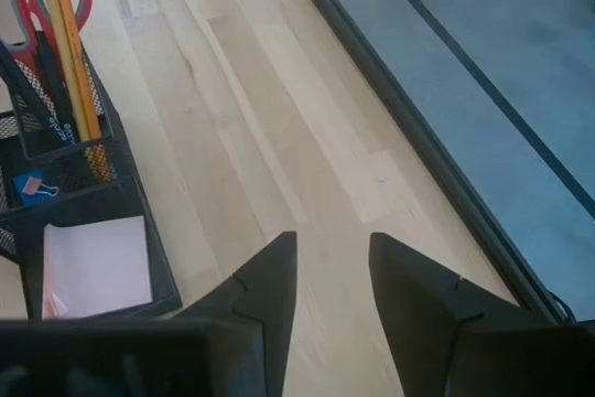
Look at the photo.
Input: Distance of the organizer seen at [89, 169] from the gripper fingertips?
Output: around 23.2 centimeters
